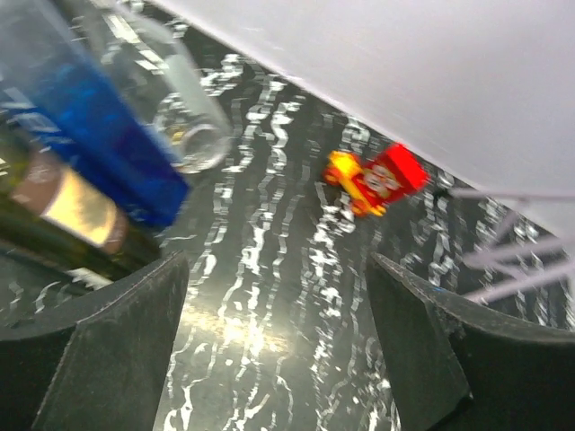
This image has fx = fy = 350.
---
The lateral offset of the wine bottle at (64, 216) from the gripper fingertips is 165mm to the left.
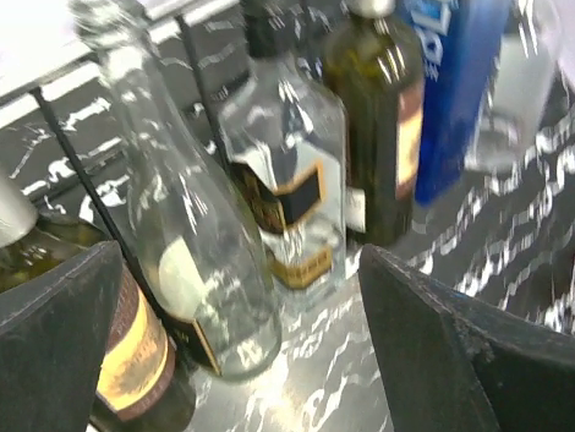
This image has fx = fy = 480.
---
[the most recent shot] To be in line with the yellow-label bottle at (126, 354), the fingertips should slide 66mm to the left.
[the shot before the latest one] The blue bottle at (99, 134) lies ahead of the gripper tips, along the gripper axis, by 158mm.
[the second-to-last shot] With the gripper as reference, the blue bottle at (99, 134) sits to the left.
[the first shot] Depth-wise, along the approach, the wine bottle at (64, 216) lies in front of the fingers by 91mm.
